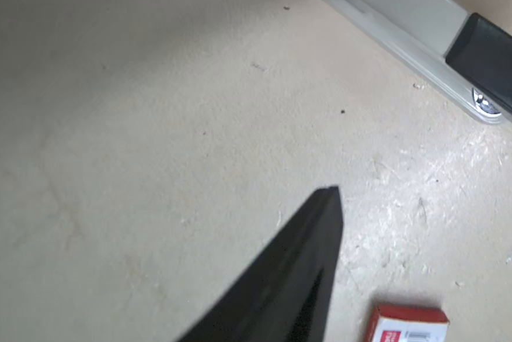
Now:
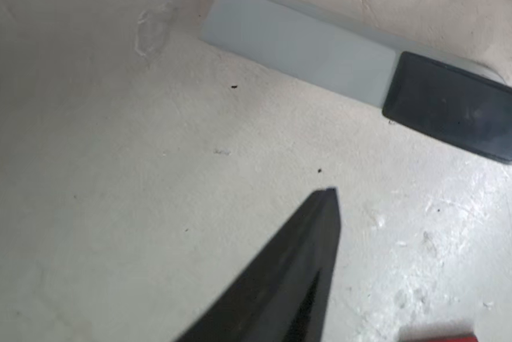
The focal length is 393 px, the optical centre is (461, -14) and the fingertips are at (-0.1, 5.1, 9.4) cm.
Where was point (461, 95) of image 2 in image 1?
out of view
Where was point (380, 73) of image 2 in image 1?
[449, 26]
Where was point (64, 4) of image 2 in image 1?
out of view
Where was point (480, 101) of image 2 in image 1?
out of view
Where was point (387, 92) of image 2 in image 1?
[453, 44]
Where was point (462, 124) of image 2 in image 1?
out of view
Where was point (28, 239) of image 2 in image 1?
[43, 98]
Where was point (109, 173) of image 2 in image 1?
[145, 55]
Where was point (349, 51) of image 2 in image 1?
out of view
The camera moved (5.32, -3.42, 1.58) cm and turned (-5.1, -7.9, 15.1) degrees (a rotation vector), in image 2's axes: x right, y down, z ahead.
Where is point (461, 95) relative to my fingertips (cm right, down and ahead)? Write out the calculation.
Match in image 1: out of view, so can't triangulate
Depth by eye ≈ 15.4 cm
Right of the camera ≈ 0.0 cm
Down from the camera ≈ 4.0 cm
Offset = (right, down, depth) - fingertips = (0.0, 4.0, 15.4) - (-0.1, 5.1, 9.4) = (0.1, -1.1, 6.0) cm
Between the fingers? no
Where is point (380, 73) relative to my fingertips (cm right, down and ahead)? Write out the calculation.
Match in image 1: (449, 26)
Lens distortion: small
Without the rotation = (449, 26) rotated by (5.1, 7.9, -15.1) degrees = (509, -14)
Disparity in x = 509 - 380 = 129 px
Pixels from centre = 509 - 461 = 48 px
Depth = (focal length · move right - pixels from centre · move ahead) / disparity = (393 · 5.32 - 48 · 1.58) / 129 = (2090.76 - 75.84) / 129 = 2014.92 / 129 = 15.6 cm
Right of the camera ≈ -3.2 cm
Down from the camera ≈ 3.2 cm
Offset = (right, down, depth) - fingertips = (-3.2, 3.2, 15.6) - (-0.1, 5.1, 9.4) = (-3.1, -1.9, 6.2) cm
Between the fingers? no
